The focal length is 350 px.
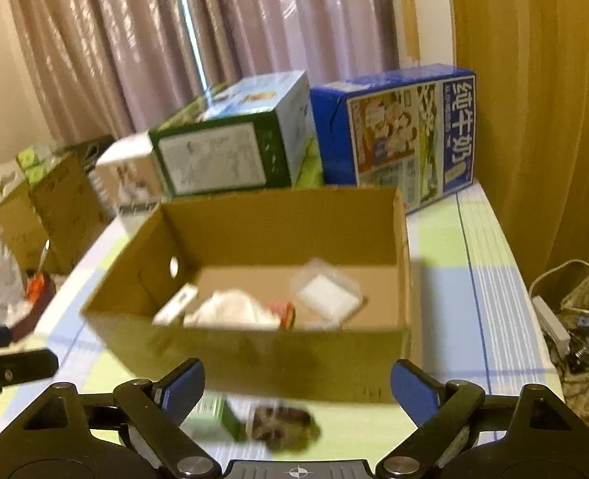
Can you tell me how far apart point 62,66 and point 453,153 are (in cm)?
190.0

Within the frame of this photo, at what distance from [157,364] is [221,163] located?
0.935 ft

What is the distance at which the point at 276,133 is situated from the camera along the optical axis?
44.7 centimetres

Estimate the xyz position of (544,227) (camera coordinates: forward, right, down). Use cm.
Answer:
(69.4, 60.0, -4.7)

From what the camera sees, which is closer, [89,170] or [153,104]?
[89,170]

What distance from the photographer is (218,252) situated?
0.521 meters

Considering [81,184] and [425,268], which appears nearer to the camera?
[425,268]

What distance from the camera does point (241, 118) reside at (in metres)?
0.441

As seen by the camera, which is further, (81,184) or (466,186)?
(81,184)

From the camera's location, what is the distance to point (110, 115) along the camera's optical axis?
4.876 ft

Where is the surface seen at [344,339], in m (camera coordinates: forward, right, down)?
(0.258, 0.038, 0.076)

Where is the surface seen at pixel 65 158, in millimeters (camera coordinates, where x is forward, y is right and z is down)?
(1209, -941, -361)

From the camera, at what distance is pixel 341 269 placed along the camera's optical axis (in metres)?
0.492

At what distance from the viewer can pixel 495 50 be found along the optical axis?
500 millimetres

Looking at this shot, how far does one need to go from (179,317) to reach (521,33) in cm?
74.4

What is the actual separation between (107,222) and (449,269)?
152.6 cm

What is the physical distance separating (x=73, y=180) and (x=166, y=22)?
780 millimetres

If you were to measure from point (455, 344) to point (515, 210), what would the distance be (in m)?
0.488

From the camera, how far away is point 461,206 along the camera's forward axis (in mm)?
573

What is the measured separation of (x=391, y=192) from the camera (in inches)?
15.94

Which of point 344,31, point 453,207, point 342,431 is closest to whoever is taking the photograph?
point 342,431

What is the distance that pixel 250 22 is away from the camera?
123.8 cm

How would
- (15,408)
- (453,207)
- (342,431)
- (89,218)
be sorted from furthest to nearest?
(89,218) > (453,207) > (15,408) > (342,431)
